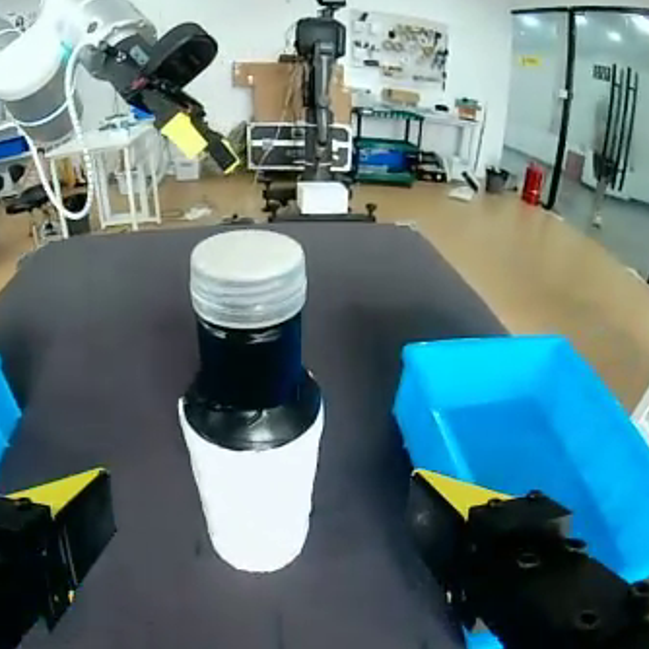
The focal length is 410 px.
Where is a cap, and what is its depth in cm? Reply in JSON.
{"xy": [247, 273], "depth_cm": 12.7}
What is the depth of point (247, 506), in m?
0.178
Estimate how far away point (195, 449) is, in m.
0.168
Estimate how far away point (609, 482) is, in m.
0.232
